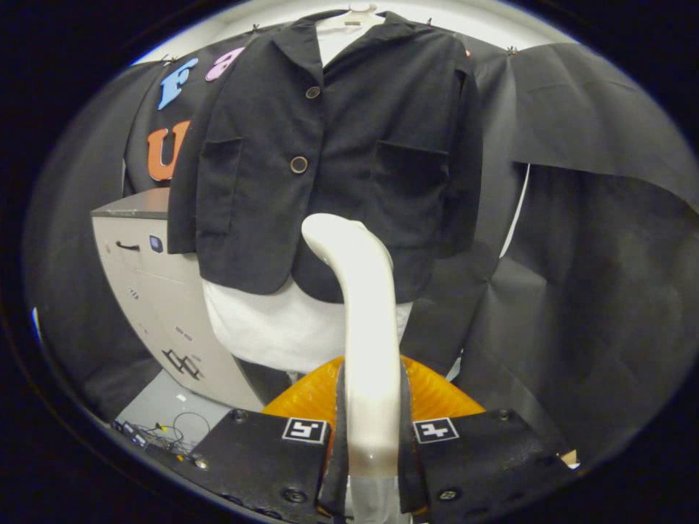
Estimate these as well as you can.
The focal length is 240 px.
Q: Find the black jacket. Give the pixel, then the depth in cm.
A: column 340, row 152, 26 cm
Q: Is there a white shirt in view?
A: yes
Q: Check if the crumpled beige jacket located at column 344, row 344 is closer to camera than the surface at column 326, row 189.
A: I can't tell, because I don't see any crumpled beige jacket.
